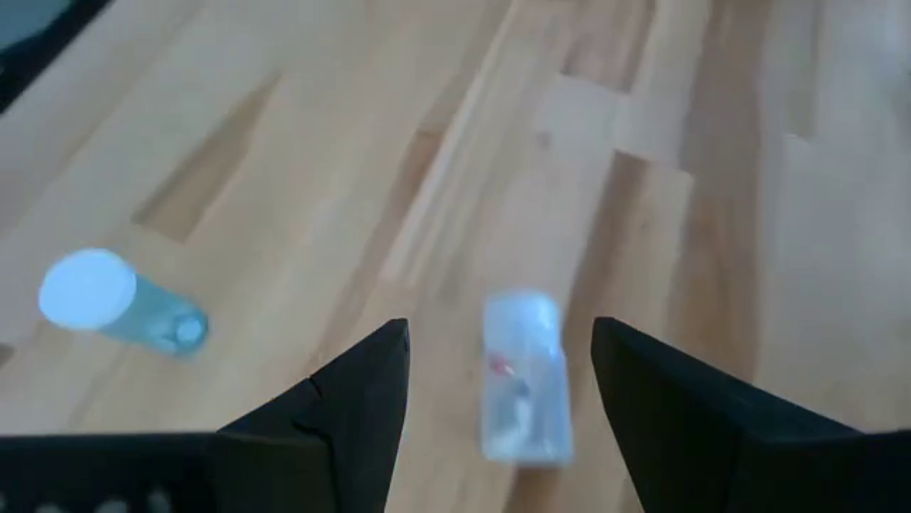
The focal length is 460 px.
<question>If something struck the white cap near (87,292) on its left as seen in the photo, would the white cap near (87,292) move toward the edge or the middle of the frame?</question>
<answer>the middle</answer>
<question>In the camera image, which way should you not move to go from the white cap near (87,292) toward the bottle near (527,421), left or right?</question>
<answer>left</answer>
